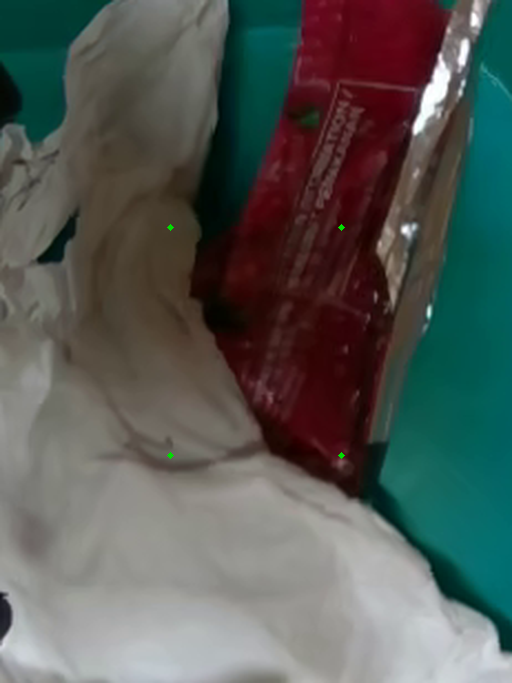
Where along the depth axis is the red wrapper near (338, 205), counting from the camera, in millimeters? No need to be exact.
Approx. 109 millimetres
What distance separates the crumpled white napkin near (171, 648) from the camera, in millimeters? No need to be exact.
Approx. 108 millimetres
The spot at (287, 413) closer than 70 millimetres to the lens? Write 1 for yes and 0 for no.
0
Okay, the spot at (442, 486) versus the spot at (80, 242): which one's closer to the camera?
The spot at (80, 242)
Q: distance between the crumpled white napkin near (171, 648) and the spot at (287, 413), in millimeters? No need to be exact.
Approx. 40 millimetres
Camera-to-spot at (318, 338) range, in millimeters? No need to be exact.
Approx. 113 millimetres
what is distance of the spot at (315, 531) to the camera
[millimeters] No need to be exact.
Approx. 106 millimetres
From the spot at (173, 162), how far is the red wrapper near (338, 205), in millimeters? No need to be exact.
Approx. 29 millimetres
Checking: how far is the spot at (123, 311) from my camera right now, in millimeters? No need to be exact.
Approx. 113 millimetres
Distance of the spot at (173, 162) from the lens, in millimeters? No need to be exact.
Approx. 119 millimetres
